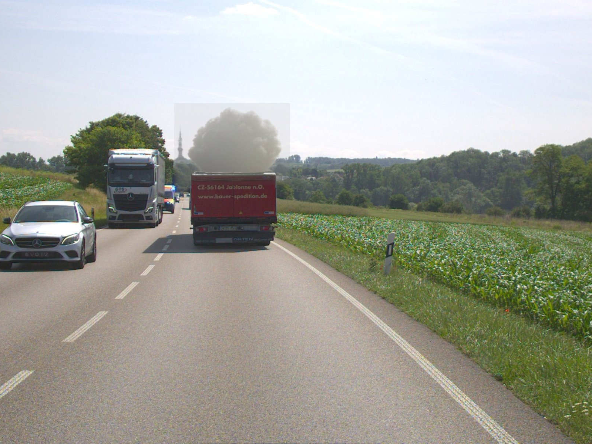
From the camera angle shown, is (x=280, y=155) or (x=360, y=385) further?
(x=280, y=155)

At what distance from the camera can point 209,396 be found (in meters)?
9.71

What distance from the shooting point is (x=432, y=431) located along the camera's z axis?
8.37 meters

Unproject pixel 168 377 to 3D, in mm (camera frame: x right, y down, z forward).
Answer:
(-1084, 1316, 10757)

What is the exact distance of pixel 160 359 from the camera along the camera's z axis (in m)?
12.0

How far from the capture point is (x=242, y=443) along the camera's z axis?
7899 millimetres

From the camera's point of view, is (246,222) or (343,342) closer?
(343,342)

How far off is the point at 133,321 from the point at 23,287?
6399 mm

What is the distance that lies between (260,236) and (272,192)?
130 centimetres

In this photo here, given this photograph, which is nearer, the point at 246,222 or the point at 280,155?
the point at 280,155

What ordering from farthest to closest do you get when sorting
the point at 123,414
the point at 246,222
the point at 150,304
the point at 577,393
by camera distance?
1. the point at 246,222
2. the point at 150,304
3. the point at 577,393
4. the point at 123,414

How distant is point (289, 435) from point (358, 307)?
953 cm

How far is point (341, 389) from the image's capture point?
1008 cm

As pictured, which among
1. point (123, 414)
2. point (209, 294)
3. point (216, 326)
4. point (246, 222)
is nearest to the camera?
point (123, 414)

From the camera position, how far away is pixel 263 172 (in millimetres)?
36713

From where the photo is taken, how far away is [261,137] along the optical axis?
36719mm

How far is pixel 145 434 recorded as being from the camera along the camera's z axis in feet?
27.1

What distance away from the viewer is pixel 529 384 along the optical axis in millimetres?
10212

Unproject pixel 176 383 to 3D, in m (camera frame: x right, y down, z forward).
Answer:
(-0.99, 1.33, 10.54)

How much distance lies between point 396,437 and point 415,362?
3657 millimetres

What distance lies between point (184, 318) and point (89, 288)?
5.46 meters

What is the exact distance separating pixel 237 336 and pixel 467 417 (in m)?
5.39

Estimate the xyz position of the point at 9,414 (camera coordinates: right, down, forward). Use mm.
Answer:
(-2027, 1348, 8943)
